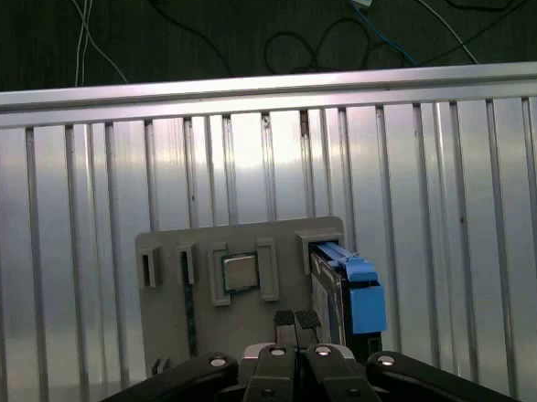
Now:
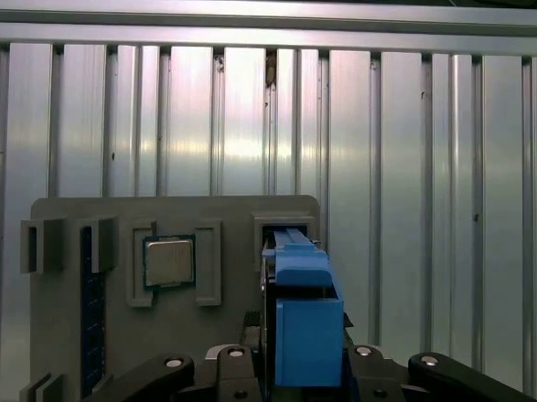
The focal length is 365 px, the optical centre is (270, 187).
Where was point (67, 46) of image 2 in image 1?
[154, 120]
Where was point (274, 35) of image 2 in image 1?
[304, 99]
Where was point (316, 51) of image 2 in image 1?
[335, 109]
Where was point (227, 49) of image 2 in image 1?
[271, 113]
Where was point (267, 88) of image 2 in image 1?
[302, 137]
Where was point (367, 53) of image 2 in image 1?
[373, 107]
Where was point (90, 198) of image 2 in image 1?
[180, 230]
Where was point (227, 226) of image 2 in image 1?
[279, 243]
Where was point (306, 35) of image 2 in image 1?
[327, 97]
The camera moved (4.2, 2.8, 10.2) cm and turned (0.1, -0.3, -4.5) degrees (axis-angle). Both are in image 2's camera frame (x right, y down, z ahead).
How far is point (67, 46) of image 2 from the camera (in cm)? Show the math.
Match in image 1: (154, 120)
Lens distortion: small
With the camera's turn undone = (154, 120) rotated by (-0.1, 0.3, 4.5) degrees = (162, 112)
Parallax in x = 162 − 67 = 95 px
Pixels from centre = 162 − 270 = -108 px
Depth = (focal length × move right − pixels from centre × move ahead) / parallax = (365 × 4.2 − (-108) × 10.2) / 95 = (1533 − (-1101.6)) / 95 = 2634.6 / 95 = 27.7 cm
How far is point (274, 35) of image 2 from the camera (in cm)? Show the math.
Match in image 1: (304, 99)
Lens distortion: small
With the camera's turn undone = (304, 99) rotated by (-0.1, 0.3, 4.5) degrees = (313, 103)
Parallax in y = 103 − 35 = 68 px
Pixels from centre = 103 − 187 = -84 px
Depth = (focal length × move down − pixels from centre × move ahead) / parallax = (365 × 2.8 − (-84) × 10.2) / 68 = (1022 − (-856.8)) / 68 = 1878.8 / 68 = 27.6 cm
